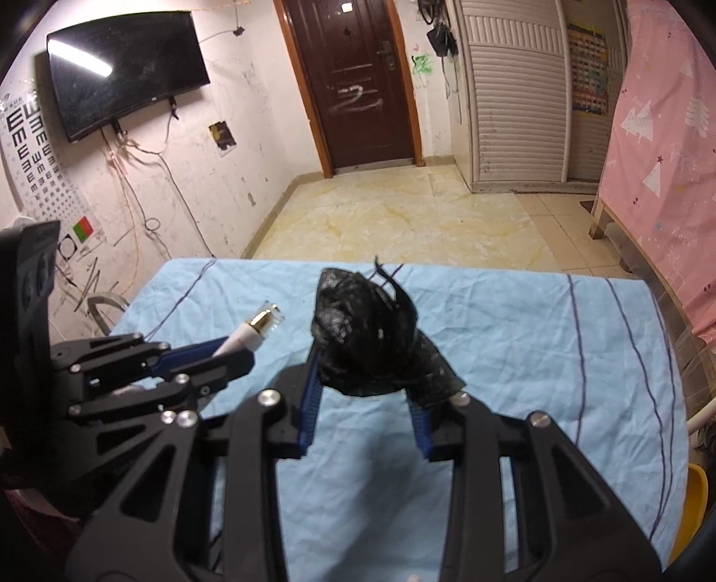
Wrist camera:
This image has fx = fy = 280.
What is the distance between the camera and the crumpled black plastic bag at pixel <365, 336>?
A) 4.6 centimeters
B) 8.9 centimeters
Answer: B
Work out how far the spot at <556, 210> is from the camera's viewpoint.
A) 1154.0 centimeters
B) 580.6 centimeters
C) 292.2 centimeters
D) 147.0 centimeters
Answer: D
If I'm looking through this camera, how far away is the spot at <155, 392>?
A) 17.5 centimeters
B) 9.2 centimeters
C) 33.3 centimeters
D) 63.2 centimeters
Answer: B
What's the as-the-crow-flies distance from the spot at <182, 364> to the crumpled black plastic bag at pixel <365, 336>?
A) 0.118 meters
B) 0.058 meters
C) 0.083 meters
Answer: A
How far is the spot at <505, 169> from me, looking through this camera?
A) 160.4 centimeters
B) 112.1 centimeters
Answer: A
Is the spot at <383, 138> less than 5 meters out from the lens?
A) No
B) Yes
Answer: B
